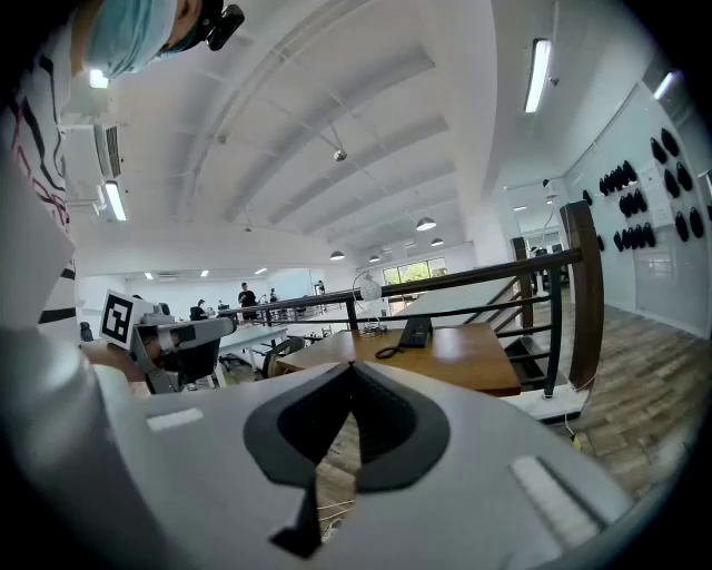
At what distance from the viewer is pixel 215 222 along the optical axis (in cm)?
424.5

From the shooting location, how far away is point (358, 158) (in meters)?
3.386

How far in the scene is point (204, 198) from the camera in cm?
310.6

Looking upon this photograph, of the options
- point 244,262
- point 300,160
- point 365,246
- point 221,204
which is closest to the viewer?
point 300,160

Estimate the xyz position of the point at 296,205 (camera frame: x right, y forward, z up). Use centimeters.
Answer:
(-169.2, 463.2, 225.4)

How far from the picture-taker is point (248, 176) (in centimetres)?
304.7

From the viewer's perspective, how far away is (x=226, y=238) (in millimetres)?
4567

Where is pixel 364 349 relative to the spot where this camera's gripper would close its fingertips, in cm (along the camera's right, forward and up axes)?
(6.5, 74.7, -30.6)

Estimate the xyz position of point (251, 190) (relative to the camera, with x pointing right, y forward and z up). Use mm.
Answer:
(-2459, 3446, 2190)

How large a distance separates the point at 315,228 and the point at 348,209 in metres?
1.481

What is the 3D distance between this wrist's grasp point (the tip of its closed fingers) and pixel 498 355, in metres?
0.671

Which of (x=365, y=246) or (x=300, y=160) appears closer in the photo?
(x=300, y=160)

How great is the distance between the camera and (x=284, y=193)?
406.3 cm

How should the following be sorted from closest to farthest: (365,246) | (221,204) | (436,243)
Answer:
(221,204)
(436,243)
(365,246)

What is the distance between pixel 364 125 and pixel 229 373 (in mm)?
5059

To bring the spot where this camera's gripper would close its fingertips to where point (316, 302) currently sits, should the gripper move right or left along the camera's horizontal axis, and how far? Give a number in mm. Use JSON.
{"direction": "left", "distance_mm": 356}

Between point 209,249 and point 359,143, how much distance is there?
517.0cm

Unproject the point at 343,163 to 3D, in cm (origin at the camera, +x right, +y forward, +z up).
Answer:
(-23.7, 346.2, 275.5)

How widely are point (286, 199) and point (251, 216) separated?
1.336 m

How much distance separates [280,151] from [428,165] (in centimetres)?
357.0

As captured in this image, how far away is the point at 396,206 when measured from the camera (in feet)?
17.758

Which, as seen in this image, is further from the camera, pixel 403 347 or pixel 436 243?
pixel 436 243

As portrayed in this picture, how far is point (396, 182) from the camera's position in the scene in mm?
4333

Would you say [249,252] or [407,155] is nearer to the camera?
[407,155]

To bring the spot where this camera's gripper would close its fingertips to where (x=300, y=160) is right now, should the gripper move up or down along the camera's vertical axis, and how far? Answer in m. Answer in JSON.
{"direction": "up", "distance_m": 2.652}

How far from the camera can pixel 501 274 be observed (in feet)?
2.650

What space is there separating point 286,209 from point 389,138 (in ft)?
11.620
